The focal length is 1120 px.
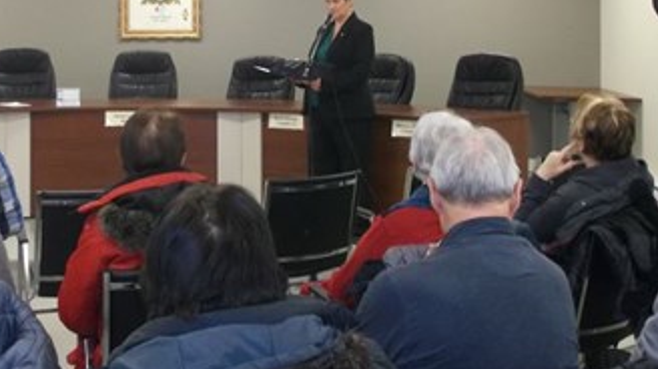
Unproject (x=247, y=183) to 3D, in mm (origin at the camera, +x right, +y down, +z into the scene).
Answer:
(-546, -7, 7532)

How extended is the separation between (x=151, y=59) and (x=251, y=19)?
191cm

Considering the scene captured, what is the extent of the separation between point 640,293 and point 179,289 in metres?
1.80

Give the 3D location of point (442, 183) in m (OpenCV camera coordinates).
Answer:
(0.22, 0.00, 2.19)

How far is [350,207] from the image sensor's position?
448cm

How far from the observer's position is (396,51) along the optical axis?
1026 centimetres

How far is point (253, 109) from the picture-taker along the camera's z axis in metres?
7.36

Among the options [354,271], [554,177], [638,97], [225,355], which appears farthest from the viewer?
[638,97]

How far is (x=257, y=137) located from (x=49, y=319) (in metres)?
2.46

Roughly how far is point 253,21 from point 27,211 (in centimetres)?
346

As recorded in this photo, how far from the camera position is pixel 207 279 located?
1.70 meters

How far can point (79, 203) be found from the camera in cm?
389

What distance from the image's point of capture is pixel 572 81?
10.3m

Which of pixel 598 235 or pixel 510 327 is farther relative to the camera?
pixel 598 235

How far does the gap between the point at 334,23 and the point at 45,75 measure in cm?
297

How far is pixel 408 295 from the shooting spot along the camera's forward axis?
6.32 ft

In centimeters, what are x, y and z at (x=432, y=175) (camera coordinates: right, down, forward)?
(20, -2, 222)

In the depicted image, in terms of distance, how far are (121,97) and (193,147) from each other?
1.14 m

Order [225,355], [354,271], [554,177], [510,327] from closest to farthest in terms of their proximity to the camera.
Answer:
[225,355] < [510,327] < [354,271] < [554,177]

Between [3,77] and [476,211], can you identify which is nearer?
[476,211]

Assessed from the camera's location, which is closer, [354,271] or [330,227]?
[354,271]

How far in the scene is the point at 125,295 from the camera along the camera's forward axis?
2.79 meters

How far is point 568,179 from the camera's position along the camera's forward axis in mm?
3327
